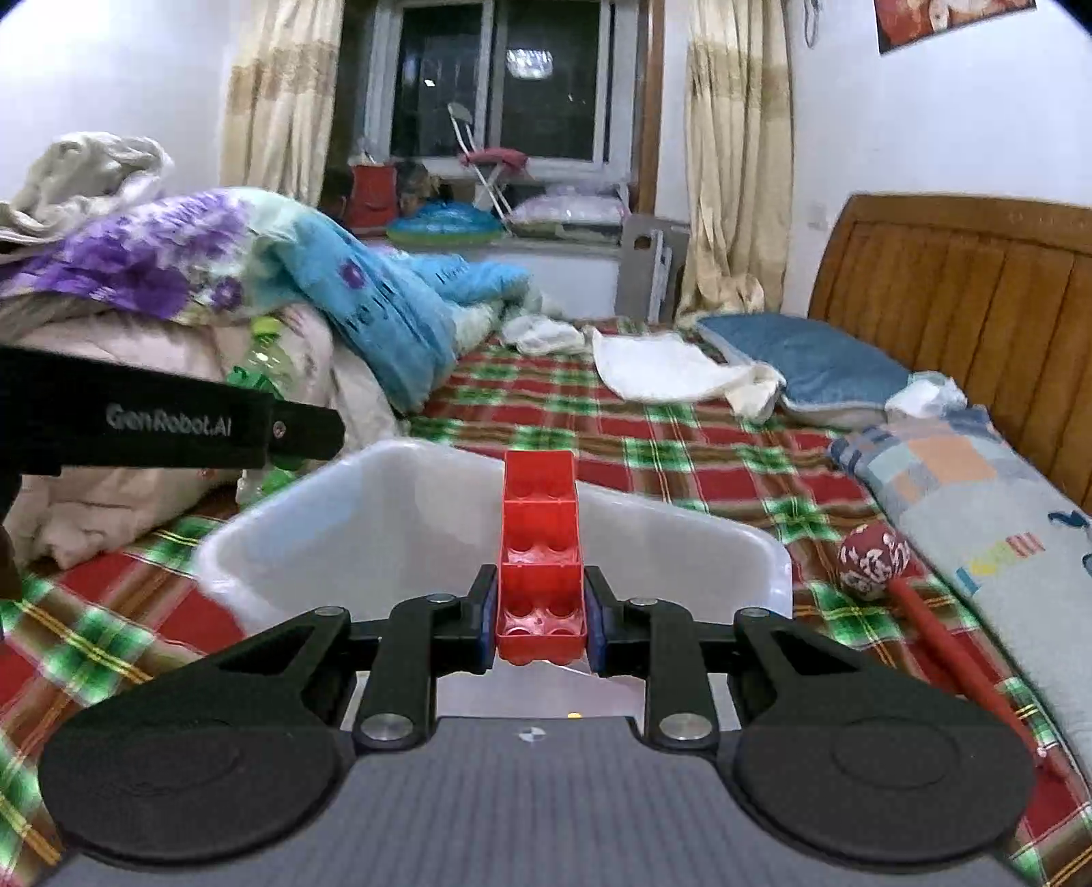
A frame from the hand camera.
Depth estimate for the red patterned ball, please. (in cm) 38.1 centimeters
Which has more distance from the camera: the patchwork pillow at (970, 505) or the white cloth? The white cloth
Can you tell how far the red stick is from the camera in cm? 29.4 centimeters
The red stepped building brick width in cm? 2.2 centimeters
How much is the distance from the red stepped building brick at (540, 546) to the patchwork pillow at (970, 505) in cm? 59.6 centimeters
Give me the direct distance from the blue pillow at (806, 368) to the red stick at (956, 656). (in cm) 68.0 centimeters
